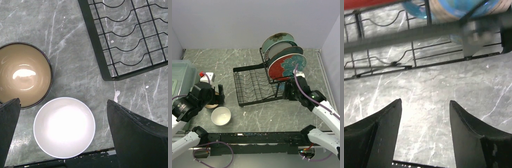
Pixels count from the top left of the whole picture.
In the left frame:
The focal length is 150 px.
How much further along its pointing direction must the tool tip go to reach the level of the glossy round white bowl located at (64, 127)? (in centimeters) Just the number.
6.1
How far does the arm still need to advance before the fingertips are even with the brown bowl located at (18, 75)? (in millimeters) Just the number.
143
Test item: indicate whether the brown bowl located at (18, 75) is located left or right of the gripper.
left
